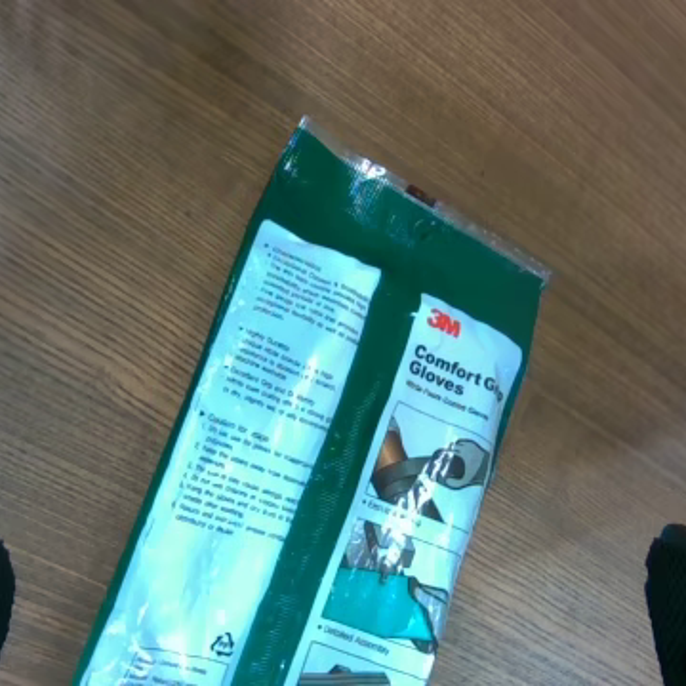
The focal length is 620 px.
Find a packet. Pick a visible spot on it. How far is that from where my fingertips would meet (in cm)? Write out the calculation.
Where the fingertips would meet: at (326, 563), depth ~ 9.5 cm
Packet: at (282, 584), depth ~ 22.1 cm
Forward = object depth - fingertip depth = 22.1 - 9.5 = 12.6 cm
Right of the fingertips ~ -1.7 cm
Down from the fingertips ~ 5.2 cm
Total distance = sqrt(forward**2 + right**2 + down**2) = sqrt(12.6**2 + (-1.7)**2 + 5.2**2) = 13.7 cm
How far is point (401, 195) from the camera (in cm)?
26.2
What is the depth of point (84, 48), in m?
0.228
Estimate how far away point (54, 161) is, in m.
0.220
